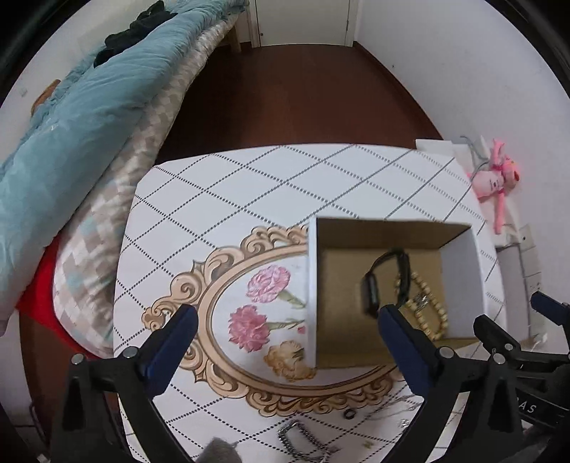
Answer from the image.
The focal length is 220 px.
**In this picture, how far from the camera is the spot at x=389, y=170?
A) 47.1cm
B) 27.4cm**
B)

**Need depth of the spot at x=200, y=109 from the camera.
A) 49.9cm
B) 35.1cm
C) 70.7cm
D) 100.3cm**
D)

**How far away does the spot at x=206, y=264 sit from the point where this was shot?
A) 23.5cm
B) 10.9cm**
A)

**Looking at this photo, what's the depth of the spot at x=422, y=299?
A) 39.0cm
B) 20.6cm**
B)

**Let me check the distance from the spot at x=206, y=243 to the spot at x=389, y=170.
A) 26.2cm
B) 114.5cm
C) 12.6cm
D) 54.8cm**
A)

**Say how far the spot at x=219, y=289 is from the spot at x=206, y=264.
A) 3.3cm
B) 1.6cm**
A)

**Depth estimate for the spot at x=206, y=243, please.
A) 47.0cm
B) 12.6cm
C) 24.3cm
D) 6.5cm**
C)

